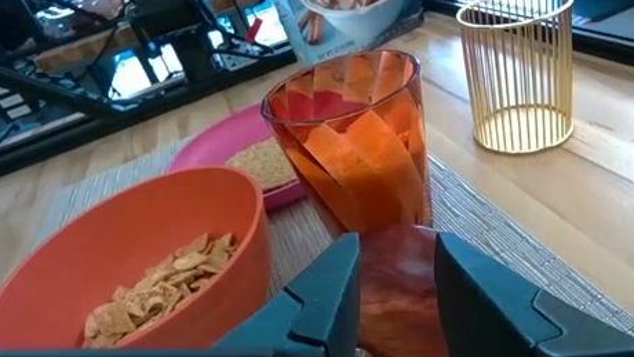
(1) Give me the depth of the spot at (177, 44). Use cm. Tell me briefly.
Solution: The camera is separated from the spot at (177, 44) by 65.2 cm.
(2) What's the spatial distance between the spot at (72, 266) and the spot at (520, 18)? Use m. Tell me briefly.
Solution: The real-world distance between the spot at (72, 266) and the spot at (520, 18) is approximately 0.356 m.
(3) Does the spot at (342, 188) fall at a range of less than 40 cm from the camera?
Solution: yes
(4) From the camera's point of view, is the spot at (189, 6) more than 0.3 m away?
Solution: yes
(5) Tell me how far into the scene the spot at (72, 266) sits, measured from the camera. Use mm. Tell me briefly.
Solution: The estimated depth of the spot at (72, 266) from the camera is 288 mm.
